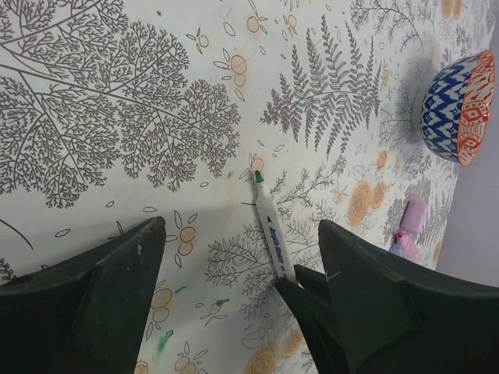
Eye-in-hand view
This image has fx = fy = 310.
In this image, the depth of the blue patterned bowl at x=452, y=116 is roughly 0.28 m.
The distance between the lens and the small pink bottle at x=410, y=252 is 0.40 m.
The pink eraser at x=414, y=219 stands 0.02 m high.
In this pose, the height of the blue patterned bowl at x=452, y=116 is 0.06 m.
